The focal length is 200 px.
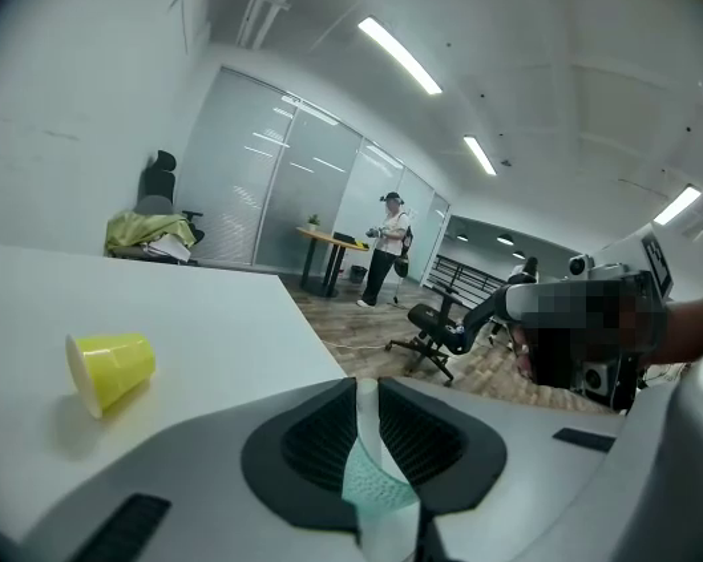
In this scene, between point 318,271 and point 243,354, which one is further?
point 318,271

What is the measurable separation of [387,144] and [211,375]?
11.751ft

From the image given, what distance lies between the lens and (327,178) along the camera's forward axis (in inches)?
102.27

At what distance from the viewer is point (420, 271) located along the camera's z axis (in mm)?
4682

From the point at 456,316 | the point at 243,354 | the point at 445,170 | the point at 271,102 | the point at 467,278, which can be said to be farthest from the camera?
the point at 467,278

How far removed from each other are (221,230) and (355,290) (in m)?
1.97

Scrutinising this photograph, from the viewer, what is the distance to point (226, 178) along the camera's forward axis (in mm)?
1949

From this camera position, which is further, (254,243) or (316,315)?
(254,243)

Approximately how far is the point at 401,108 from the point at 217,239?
11.127 ft

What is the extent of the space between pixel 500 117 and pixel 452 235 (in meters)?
4.25

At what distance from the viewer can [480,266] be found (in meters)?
5.77

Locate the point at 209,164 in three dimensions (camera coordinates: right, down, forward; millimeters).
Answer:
(-1569, -1271, 1778)

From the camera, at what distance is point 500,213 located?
11.726ft

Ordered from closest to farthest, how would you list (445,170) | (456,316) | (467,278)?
(456,316), (445,170), (467,278)

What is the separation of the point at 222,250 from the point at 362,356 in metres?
2.05

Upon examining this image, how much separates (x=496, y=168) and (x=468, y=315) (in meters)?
4.20

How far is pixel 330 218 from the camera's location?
2861 mm

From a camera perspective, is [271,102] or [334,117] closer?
[271,102]

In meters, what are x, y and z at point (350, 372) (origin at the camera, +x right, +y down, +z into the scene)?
(-0.014, 0.618, 1.281)

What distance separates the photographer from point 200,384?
173mm

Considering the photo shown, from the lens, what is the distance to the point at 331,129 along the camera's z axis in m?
2.32

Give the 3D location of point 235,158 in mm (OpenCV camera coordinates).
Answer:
(-1319, -1374, 1909)

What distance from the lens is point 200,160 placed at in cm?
170.2
